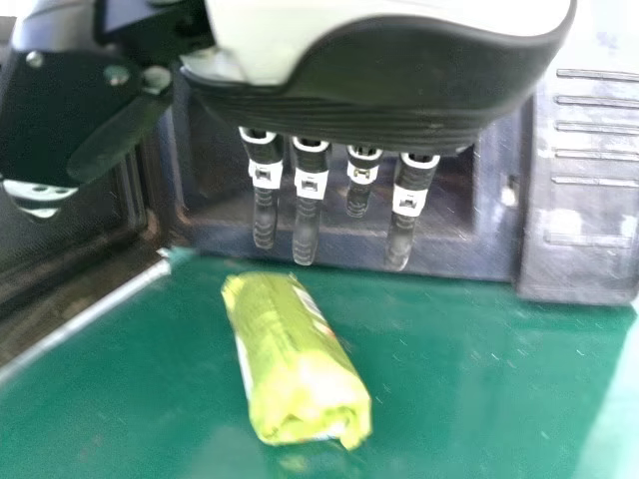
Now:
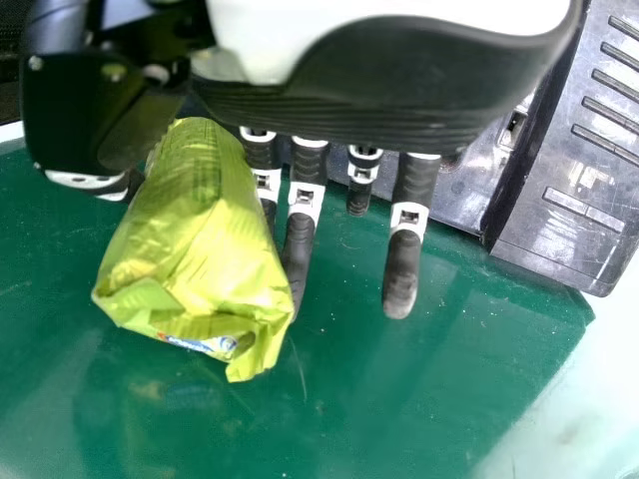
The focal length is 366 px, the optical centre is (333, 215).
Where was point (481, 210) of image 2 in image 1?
[504, 260]
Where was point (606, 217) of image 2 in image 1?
[610, 239]
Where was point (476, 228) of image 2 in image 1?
[504, 276]
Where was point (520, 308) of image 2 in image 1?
[547, 339]
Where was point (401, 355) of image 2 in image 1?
[439, 402]
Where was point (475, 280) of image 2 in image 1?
[506, 325]
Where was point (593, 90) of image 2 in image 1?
[564, 139]
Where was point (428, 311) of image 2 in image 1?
[462, 363]
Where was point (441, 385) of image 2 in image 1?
[470, 418]
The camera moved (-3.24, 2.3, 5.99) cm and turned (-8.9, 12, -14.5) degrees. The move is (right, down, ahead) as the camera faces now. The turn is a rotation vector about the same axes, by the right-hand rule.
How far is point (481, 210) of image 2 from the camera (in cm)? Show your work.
In image 1: (504, 260)
Lens distortion: too large to triangulate
Estimated depth: about 24.4 cm
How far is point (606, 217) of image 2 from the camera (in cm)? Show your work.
In image 1: (610, 239)
Lens distortion: too large to triangulate
Estimated depth: about 19.5 cm
